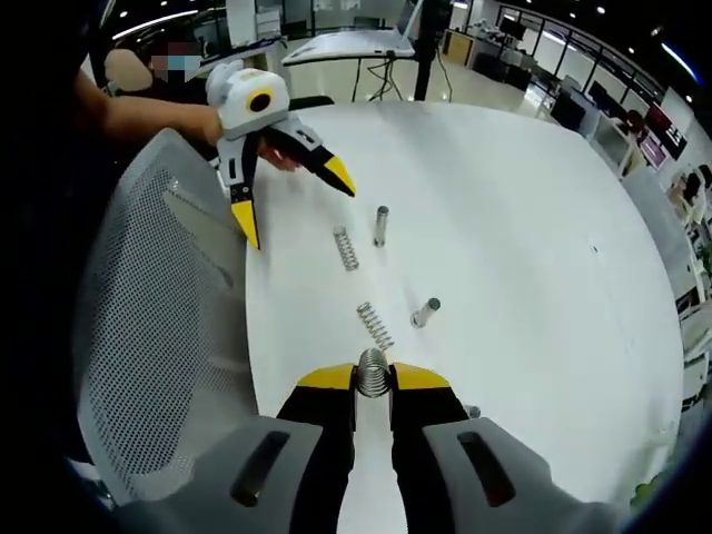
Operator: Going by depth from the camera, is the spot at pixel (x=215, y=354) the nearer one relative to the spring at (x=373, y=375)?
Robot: Nope.
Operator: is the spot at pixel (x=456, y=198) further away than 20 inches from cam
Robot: Nope.
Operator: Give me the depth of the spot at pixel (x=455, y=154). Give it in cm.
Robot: 37.5 centimeters.
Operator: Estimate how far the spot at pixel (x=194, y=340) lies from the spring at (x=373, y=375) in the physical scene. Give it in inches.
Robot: 8.2 inches.
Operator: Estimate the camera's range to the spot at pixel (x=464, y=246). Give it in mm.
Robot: 279 millimeters.
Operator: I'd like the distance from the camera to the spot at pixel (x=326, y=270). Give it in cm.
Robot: 26.2 centimeters.
